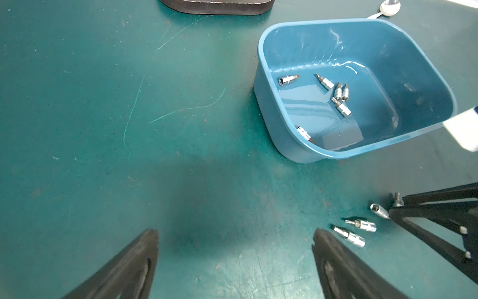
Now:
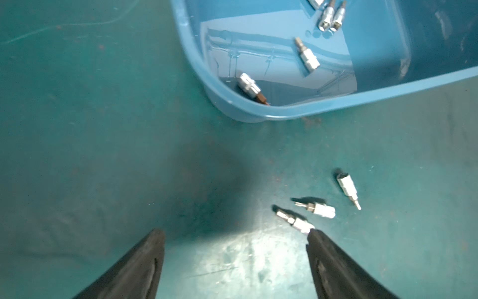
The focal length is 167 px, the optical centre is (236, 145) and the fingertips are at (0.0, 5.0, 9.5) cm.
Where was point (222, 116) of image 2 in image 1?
[284, 159]
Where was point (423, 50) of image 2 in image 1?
[405, 111]
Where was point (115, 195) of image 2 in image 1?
[220, 219]
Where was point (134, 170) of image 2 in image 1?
[231, 200]
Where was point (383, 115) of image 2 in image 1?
[389, 154]
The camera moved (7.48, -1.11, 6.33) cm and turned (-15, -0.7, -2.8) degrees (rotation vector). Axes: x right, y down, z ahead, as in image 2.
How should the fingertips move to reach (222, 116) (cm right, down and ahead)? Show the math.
Same point in image 1: (284, 159)
Lens distortion: small
Without the rotation = (284, 159) rotated by (15, 0.7, 2.8) degrees = (287, 117)
Shift in x = 287 - 222 = 65 px
Pixels from centre = 287 - 236 = 51 px
Depth = (focal length * move right - pixels from centre * move ahead) / shift = (167 * 7.48 - 51 * 6.33) / 65 = (1249.16 - 322.83) / 65 = 926.33 / 65 = 14.3 cm
Right of the camera = (x - centre x) * depth / focal length = (222 - 236) * 14.3 / 167 = -1.2 cm
Down from the camera = (y - centre y) * depth / focal length = (116 - 145) * 14.3 / 167 = -2.5 cm
From the fingertips = (right, down, depth) - fingertips = (-1.2, -2.5, 14.3) - (0.0, 5.0, 9.5) = (-1.2, -7.5, 4.8) cm
Would closing now pinch that exact spot? no
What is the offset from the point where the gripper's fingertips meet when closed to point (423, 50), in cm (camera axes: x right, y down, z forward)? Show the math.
Same point in image 1: (405, 111)
Lens distortion: small, but non-square pixels can throw off triangulation
Depth by eye ≈ 16.2 cm
Right of the camera ≈ 18.2 cm
Down from the camera ≈ -8.6 cm
From the fingertips = (right, down, depth) - fingertips = (18.2, -8.6, 16.2) - (0.0, 5.0, 9.5) = (18.2, -13.6, 6.7) cm
Would closing now pinch that exact spot? no
